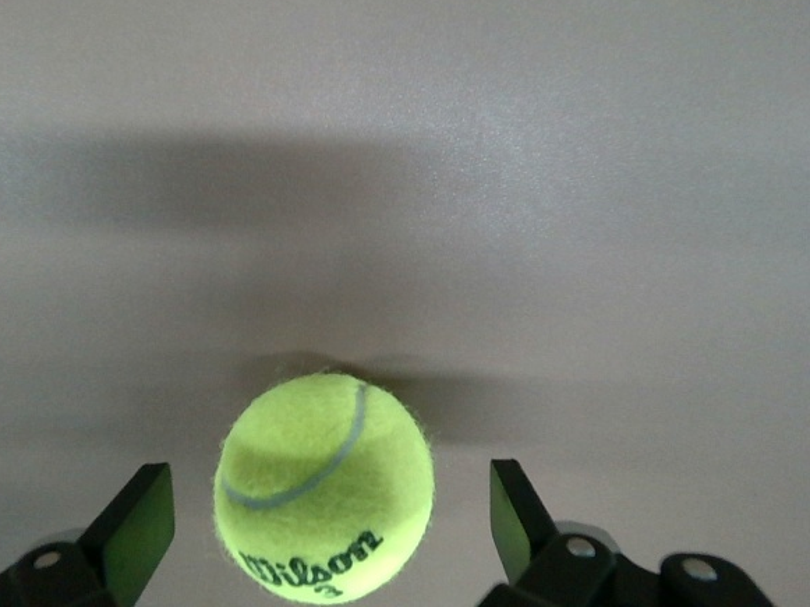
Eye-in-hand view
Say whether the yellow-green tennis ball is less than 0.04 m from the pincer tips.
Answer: Yes.
